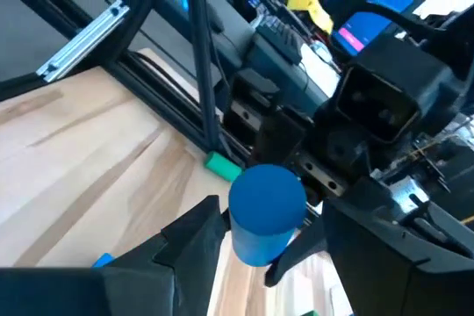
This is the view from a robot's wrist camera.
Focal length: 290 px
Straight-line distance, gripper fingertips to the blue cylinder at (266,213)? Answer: 0.5 cm
